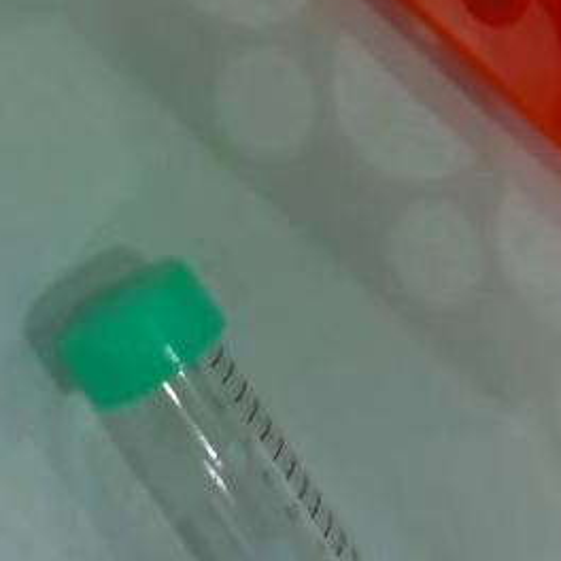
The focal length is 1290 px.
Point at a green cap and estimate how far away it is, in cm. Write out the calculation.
Pixel: (145, 328)
Edge pixels: (72, 377), (205, 289)
Apparent size = sqrt((205 - 72)^2 + (377 - 289)^2) = 159 px
Actual size: about 2.1 cm
Distance = focal length * actual size / apparent size = 1290 * 2.1 / 159 = 17.0 cm
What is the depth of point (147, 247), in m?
0.185
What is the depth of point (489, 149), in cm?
20.6
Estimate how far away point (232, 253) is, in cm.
18.9
